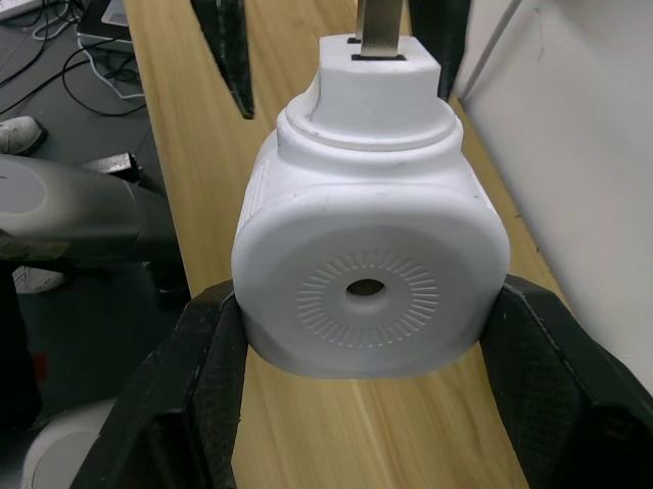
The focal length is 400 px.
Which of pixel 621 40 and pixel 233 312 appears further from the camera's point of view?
pixel 621 40

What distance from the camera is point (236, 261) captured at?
78 millimetres

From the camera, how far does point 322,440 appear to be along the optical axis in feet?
0.918

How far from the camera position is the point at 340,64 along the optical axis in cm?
7.0

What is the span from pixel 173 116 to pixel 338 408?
0.288 m

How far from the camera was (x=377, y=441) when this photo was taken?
0.283 metres

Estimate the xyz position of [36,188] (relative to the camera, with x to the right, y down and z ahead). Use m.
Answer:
(-0.241, -0.047, 0.329)

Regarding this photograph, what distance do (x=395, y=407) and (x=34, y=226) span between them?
0.318 metres

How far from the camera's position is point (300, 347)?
0.091m

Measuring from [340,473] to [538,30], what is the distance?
0.374 m

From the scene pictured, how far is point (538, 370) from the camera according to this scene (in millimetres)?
67

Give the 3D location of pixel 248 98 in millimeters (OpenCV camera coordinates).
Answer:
(-20, -38, 104)

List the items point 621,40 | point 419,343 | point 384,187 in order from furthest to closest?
point 621,40 → point 419,343 → point 384,187

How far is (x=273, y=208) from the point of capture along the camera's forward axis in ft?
0.232

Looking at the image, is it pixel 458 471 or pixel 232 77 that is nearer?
pixel 232 77

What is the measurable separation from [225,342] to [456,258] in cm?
4.7

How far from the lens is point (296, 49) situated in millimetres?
404

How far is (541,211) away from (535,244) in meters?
0.031

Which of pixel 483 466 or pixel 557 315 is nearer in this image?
pixel 557 315

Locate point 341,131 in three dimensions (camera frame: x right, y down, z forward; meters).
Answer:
(0.003, -0.020, 0.072)

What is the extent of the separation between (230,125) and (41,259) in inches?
8.07

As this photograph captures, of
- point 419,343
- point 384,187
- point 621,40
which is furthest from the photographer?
point 621,40

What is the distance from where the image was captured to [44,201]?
32.9 centimetres
